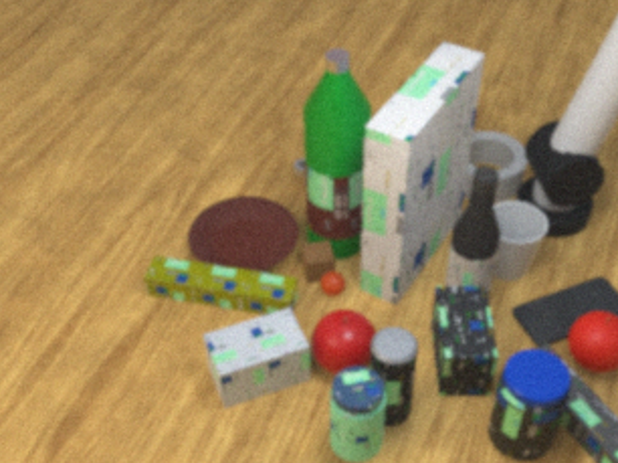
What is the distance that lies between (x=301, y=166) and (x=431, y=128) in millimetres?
395

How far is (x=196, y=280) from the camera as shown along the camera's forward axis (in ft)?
3.846

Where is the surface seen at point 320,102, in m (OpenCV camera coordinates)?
(0.014, -0.160, 1.084)

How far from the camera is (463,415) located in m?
1.050

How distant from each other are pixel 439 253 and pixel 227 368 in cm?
38.9

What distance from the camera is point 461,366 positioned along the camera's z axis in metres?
1.028

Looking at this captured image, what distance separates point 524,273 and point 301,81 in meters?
0.579

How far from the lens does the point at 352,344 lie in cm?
104.7

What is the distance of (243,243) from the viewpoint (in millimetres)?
1269

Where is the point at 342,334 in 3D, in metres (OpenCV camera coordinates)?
(0.041, 0.126, 1.050)

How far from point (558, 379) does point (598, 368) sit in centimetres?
15.3

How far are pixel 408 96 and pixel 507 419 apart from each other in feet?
1.302

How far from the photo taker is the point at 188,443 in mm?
1030

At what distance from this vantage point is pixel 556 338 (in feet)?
3.684

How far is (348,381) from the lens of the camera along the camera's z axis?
3.123ft

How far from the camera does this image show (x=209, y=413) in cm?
106.1

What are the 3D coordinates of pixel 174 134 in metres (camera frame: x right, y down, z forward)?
(-0.226, -0.163, 1.466)
